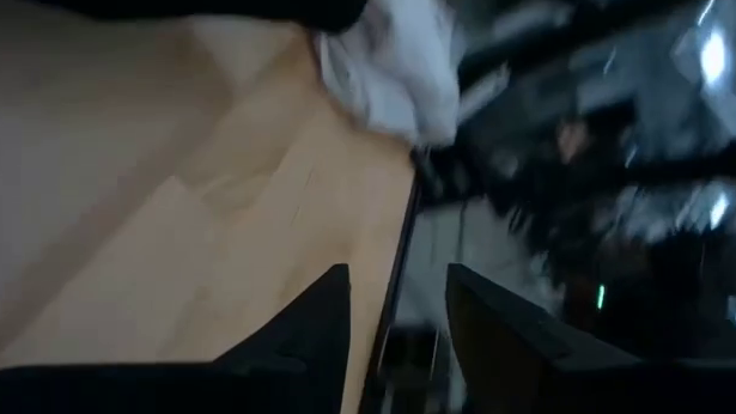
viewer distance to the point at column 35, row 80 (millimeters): 156
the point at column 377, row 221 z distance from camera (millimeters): 357
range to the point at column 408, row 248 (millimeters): 398
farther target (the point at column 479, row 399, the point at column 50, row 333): point at column 50, row 333
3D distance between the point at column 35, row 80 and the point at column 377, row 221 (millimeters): 255
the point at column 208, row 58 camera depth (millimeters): 235
